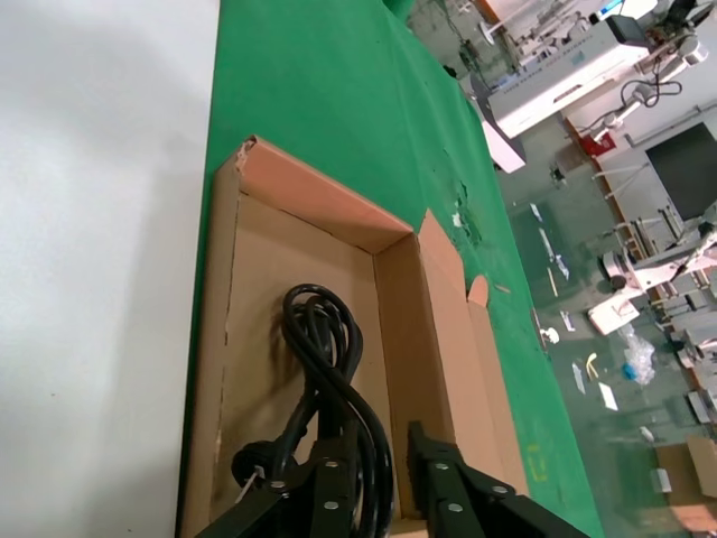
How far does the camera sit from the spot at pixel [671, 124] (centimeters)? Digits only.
662.7
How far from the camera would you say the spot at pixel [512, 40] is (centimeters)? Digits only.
578.4
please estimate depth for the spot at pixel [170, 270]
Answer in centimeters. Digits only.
25.8
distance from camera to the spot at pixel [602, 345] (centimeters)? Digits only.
367.6
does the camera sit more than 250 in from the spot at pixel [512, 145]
nope
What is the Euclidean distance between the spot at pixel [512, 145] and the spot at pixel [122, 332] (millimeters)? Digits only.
3110
